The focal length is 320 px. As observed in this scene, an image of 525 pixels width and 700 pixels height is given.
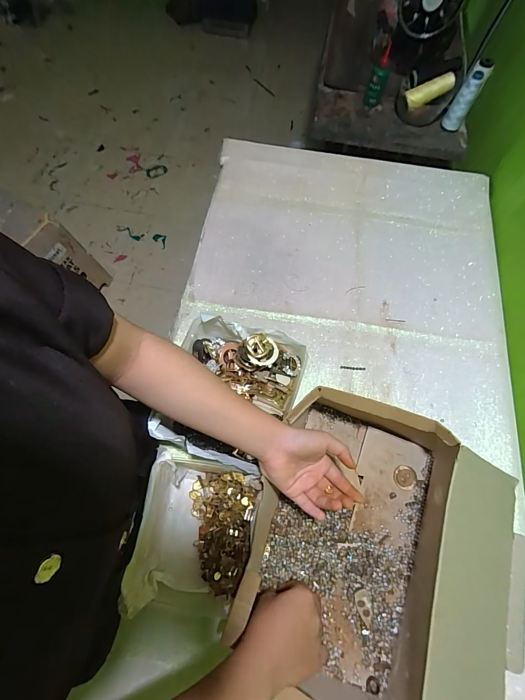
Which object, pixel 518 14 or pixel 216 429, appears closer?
pixel 216 429

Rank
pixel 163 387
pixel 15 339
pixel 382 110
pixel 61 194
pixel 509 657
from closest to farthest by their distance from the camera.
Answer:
pixel 15 339, pixel 163 387, pixel 509 657, pixel 382 110, pixel 61 194

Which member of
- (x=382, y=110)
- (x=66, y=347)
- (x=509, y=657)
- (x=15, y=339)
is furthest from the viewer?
(x=382, y=110)

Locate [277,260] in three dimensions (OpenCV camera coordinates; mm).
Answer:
(30, -178, 626)

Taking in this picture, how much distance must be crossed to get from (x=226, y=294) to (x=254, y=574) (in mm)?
432

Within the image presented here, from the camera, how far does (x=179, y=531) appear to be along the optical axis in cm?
45.7

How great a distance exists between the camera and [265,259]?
2.055 feet

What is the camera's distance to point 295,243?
638 millimetres

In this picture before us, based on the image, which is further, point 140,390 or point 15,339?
point 140,390

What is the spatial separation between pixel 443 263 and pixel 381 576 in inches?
21.60

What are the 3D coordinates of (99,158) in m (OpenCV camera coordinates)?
(-0.855, -1.005, 1.656)

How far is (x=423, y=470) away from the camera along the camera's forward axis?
1.548 ft

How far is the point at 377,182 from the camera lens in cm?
68.0

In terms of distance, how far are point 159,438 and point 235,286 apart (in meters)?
0.307

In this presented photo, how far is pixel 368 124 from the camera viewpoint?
0.739 metres

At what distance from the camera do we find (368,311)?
58.7 centimetres

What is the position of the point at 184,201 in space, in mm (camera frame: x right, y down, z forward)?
(-406, -772, 1638)

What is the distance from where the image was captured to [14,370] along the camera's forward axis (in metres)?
0.176

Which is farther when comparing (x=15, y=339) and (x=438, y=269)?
(x=438, y=269)

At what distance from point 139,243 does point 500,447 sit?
153.7 cm

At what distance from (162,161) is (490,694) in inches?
82.70

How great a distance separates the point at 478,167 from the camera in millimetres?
698
